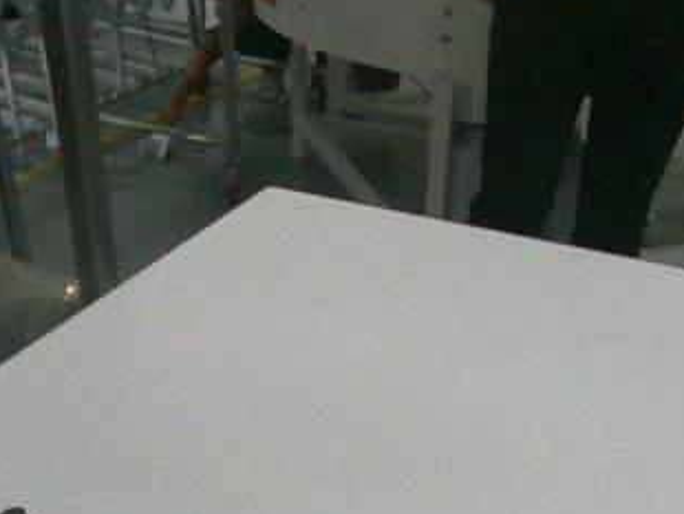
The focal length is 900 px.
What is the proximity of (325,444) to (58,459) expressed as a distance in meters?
0.156

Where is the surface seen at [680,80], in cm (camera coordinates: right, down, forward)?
(53.8, -27.9, 144.8)

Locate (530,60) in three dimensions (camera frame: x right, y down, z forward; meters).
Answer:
(0.294, -0.304, 1.421)

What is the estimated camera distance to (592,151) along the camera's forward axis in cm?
156.5

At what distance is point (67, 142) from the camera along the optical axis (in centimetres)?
111.4

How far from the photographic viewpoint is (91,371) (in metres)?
0.596

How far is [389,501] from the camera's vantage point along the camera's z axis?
0.483 metres

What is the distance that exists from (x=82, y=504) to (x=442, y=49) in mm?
1364

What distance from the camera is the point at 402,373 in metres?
0.596

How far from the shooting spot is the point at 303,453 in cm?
52.0

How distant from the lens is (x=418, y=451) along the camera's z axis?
20.54 inches

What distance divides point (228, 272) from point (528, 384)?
0.268 metres

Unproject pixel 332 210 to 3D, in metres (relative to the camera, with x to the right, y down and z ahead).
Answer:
(-0.009, -0.041, 0.833)

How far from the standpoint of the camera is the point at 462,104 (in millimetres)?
1789

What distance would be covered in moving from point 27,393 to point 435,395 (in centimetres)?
26.3

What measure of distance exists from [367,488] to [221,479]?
0.082m

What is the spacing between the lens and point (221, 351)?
0.619 meters
